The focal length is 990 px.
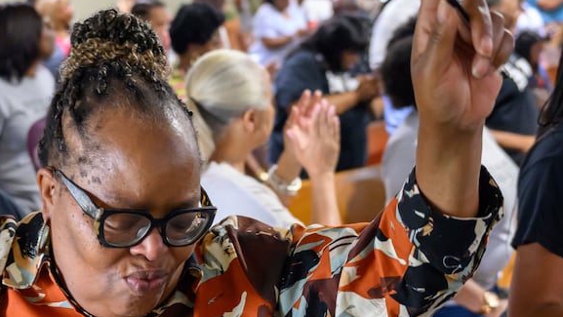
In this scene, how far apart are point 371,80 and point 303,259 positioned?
3.15 metres

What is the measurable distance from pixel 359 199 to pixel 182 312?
2960 millimetres

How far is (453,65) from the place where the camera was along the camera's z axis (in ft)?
3.09

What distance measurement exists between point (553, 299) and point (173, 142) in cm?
82

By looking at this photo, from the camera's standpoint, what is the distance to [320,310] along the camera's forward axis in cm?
107

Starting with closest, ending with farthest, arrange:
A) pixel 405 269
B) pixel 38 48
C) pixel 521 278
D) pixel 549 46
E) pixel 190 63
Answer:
pixel 405 269, pixel 521 278, pixel 38 48, pixel 190 63, pixel 549 46

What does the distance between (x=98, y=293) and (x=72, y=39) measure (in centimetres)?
30

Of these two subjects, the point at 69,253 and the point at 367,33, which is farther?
the point at 367,33

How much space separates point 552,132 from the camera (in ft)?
5.62

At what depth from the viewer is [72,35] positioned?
1117 millimetres

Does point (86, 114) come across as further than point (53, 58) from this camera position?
No

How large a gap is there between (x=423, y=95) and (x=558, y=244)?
74 cm

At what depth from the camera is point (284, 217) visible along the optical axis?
2183mm

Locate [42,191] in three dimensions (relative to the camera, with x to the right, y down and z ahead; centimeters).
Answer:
(-26, 4, 105)

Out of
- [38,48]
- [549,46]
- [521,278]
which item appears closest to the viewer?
[521,278]

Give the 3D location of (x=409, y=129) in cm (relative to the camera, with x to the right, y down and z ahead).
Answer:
(38, -9, 299)

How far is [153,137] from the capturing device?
39.3 inches

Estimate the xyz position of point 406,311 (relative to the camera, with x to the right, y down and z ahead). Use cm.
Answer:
(12, 15, 102)

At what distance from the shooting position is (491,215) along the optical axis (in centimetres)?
99

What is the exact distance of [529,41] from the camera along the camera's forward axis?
4691 mm

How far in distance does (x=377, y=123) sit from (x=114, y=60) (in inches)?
172

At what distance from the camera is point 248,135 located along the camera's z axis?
91.0 inches

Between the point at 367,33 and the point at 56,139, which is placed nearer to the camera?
the point at 56,139
